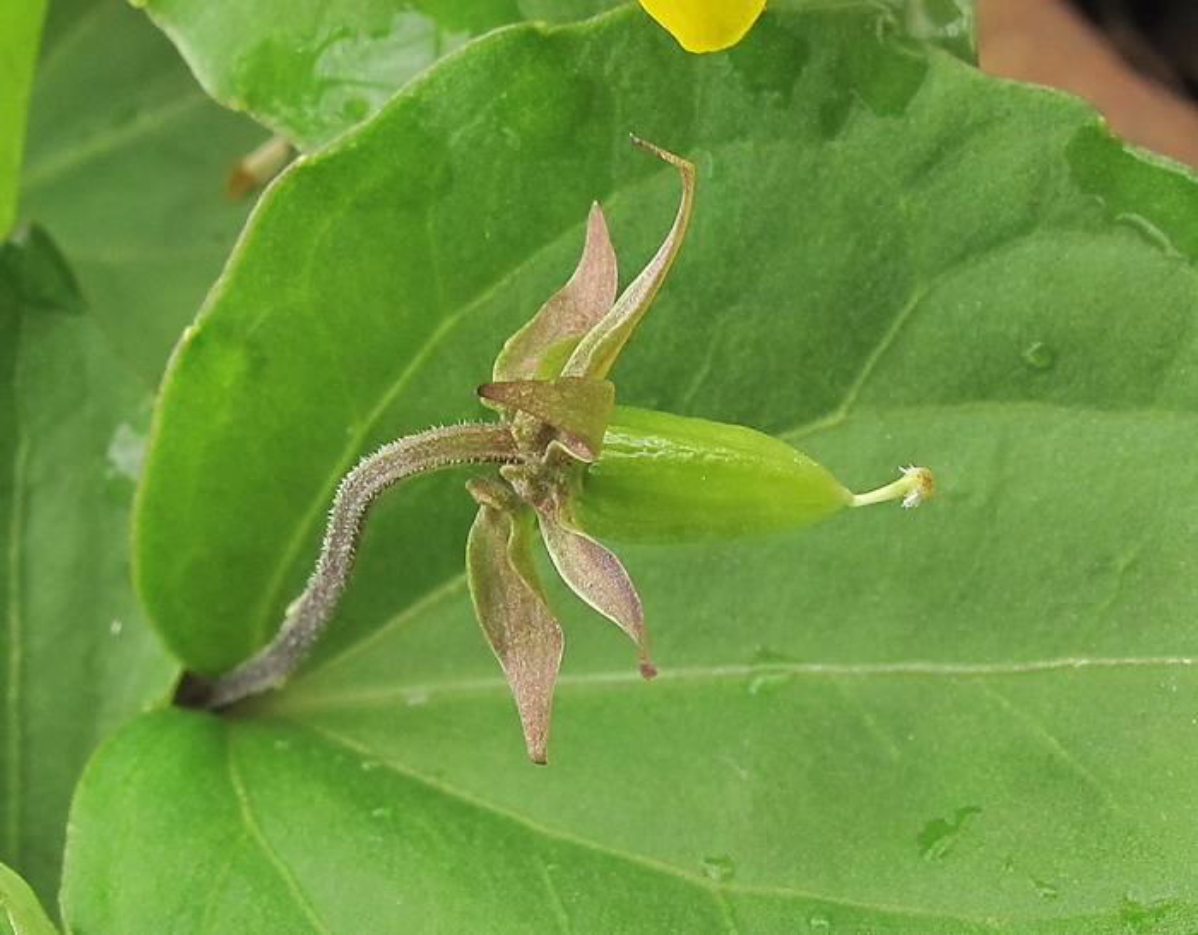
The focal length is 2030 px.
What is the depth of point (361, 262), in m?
0.07
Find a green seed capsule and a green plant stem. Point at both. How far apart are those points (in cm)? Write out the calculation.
Green seed capsule: pixel (697, 482), depth ≈ 5.8 cm
Green plant stem: pixel (346, 547), depth ≈ 6.3 cm
Gap in the image plane ≈ 1.1 cm
Depth gap = 6.3 - 5.8 = 0.5 cm
Total distance = √(gap in the image plane² + depth gap²) = √(1.1² + 0.5²) = 1.2 cm
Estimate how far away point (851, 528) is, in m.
0.07
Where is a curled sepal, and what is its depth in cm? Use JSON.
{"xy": [514, 605], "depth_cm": 6.0}
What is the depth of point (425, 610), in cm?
7.4
